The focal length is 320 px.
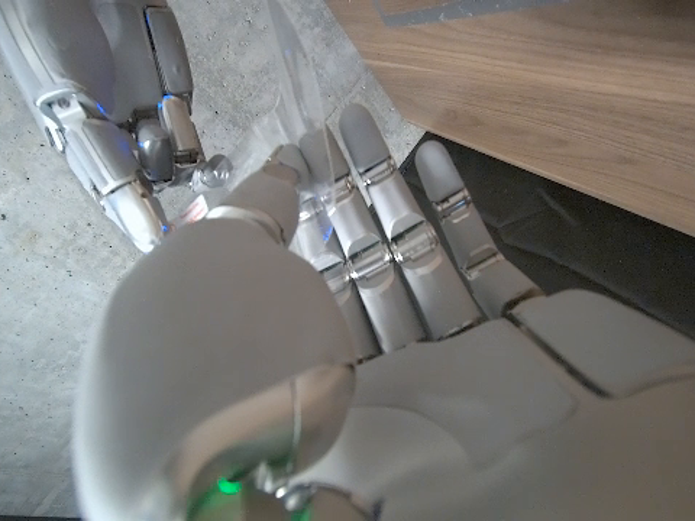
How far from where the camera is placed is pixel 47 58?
146 mm

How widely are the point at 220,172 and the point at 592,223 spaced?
1.445 feet

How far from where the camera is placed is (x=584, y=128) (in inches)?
12.90

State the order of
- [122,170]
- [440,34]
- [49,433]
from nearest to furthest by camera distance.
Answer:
[122,170] < [440,34] < [49,433]

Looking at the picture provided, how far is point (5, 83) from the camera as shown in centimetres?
58.7

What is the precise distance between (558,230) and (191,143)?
44.9 centimetres

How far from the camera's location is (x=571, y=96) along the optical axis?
0.312 m

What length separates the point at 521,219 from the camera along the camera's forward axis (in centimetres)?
48.1

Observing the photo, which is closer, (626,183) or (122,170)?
(122,170)

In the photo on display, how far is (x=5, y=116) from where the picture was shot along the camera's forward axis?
605 millimetres

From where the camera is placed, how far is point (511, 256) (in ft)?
1.517

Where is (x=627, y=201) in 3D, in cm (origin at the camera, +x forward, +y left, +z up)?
(35.0, -31.9, 6.1)

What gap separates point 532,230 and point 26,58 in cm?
51.4

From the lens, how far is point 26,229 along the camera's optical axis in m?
0.691

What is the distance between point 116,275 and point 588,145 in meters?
0.934

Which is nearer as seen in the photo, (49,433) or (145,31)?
(145,31)

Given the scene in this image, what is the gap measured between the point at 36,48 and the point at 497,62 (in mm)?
400

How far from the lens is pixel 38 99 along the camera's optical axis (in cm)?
14.8

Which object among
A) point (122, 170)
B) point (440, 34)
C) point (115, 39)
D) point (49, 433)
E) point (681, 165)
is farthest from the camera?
point (49, 433)

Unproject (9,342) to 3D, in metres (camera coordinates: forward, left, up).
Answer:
(0.775, 0.766, -0.172)

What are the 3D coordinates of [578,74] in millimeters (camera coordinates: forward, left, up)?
(287, -212, 156)

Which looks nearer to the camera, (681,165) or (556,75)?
(681,165)

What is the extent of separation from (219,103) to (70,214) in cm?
37.6
